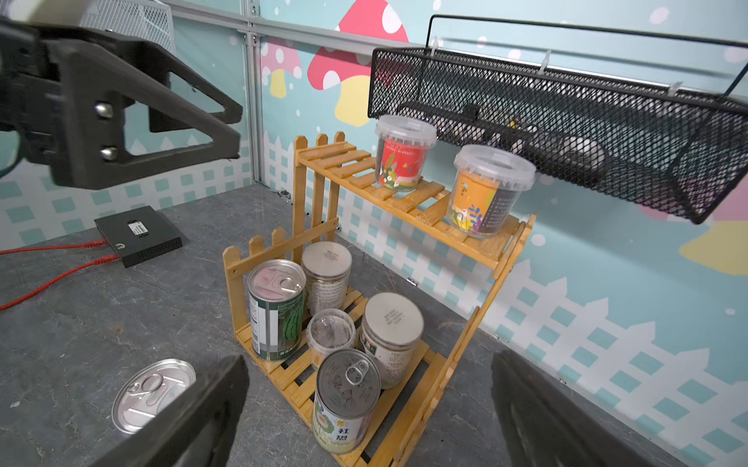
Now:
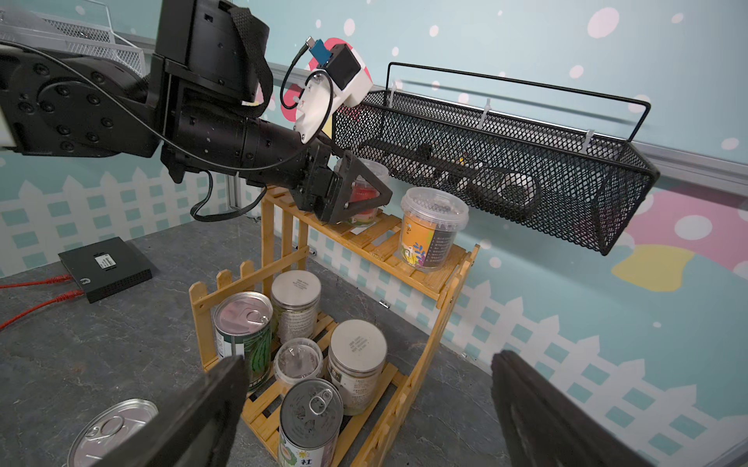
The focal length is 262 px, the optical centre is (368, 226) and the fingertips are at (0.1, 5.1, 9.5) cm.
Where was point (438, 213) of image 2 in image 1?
[503, 170]
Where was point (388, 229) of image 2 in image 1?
[430, 195]
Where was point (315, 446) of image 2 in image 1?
[353, 415]
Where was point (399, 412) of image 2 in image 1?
[442, 387]
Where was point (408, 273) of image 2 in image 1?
[461, 238]
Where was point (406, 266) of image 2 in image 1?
[457, 232]
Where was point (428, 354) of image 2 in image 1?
[473, 328]
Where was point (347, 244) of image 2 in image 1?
[390, 208]
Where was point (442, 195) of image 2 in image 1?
[500, 154]
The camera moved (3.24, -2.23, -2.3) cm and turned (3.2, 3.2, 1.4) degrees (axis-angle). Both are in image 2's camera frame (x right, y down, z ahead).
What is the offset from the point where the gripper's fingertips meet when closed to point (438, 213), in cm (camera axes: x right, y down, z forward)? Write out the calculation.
Same point in image 1: (503, 170)
Lens distortion: small
With the camera's turn undone = (503, 170) rotated by (-3.2, -3.2, -1.4) degrees = (483, 183)
Disparity in x = 483 - 438 = 45 px
Pixels from centre = 483 - 368 = 115 px
Depth = (focal length · move right - pixels from centre · move ahead) / disparity = (262 · 3.24 - 115 · (-2.3)) / 45 = (848.88 - (-264.5)) / 45 = 1113.38 / 45 = 24.7 cm
Right of the camera = (x - centre x) · depth / focal length = (438 - 368) · 24.7 / 262 = 6.6 cm
Down from the camera = (y - centre y) · depth / focal length = (213 - 226) · 24.7 / 262 = -1.2 cm
From the fingertips = (right, down, depth) - fingertips = (6.6, -1.2, 24.7) - (0.1, 5.1, 9.5) = (6.5, -6.3, 15.2) cm
Between the fingers? no
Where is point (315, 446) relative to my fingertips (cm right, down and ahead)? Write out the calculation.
Same point in image 1: (353, 415)
Lens distortion: small
With the camera's turn undone = (353, 415) rotated by (-3.2, -3.2, -1.4) degrees = (342, 440)
Disparity in x = 342 - 315 = 27 px
Pixels from centre = 342 - 368 = -26 px
Depth = (focal length · move right - pixels from centre · move ahead) / disparity = (262 · 3.24 - (-26) · (-2.3)) / 27 = (848.88 - 59.8) / 27 = 789.08 / 27 = 29.2 cm
Right of the camera ≈ -5.9 cm
Down from the camera ≈ 22.9 cm
From the fingertips = (right, down, depth) - fingertips = (-5.9, 22.9, 29.2) - (0.1, 5.1, 9.5) = (-6.0, 17.8, 19.7) cm
Between the fingers? no
